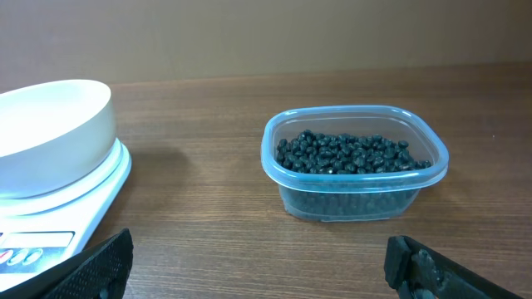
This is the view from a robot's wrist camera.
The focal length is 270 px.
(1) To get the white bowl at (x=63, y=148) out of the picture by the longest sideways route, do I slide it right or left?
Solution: right
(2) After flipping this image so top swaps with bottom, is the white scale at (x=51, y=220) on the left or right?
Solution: left
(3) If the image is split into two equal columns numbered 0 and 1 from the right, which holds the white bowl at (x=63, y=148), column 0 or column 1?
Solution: column 1
